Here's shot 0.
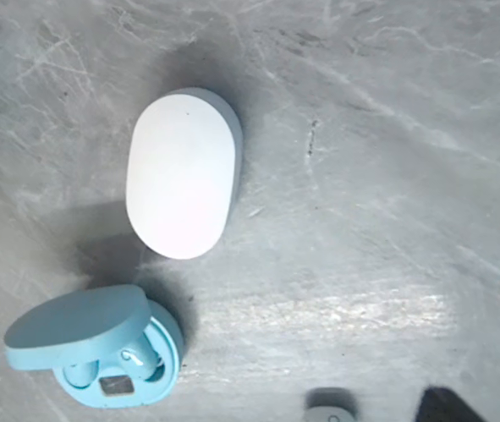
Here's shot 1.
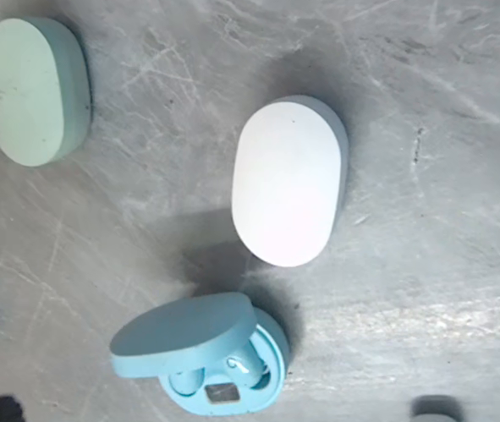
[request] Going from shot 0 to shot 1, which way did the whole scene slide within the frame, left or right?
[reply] right
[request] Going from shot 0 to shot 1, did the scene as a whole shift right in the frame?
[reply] yes
